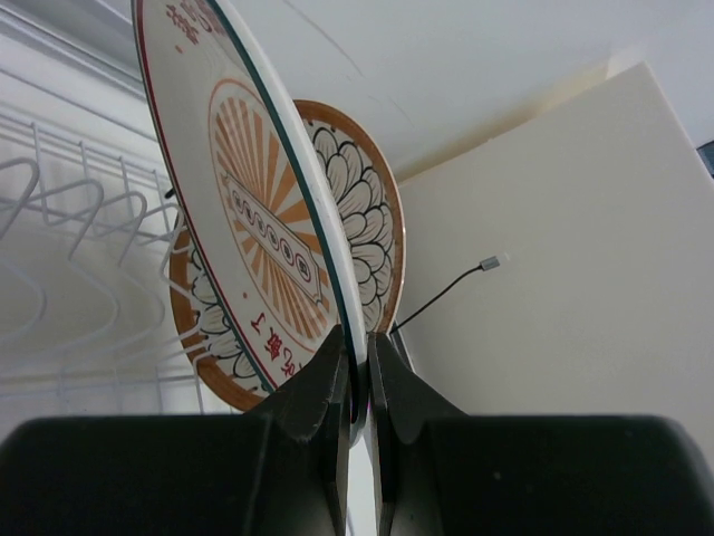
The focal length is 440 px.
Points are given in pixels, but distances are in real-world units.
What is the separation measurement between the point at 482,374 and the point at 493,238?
0.267 metres

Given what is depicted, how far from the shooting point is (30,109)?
0.307 m

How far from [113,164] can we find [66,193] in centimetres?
5.6

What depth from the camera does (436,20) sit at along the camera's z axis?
1.812 feet

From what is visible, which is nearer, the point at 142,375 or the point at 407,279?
the point at 142,375

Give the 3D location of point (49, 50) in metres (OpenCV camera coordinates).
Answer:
(-0.251, -0.177, 0.345)

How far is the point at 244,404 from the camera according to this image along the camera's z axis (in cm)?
30.0

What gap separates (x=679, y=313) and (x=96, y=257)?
820 millimetres

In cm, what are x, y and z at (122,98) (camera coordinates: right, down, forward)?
(-21.9, -15.7, 39.2)

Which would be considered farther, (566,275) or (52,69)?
(566,275)

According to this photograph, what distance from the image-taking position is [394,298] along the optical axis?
233 millimetres

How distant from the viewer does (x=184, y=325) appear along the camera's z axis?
332 millimetres

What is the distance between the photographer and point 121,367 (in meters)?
0.287

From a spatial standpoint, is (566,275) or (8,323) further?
(566,275)

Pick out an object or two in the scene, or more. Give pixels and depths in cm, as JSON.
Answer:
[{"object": "orange-rimmed plate", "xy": [379, 213], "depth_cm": 25.1}, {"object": "dish rack", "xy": [67, 223], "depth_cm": 29.5}, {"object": "sunburst plate", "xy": [251, 213], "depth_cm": 18.4}]

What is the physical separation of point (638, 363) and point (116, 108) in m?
0.823

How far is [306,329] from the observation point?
0.181 metres

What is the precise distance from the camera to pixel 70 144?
322 mm
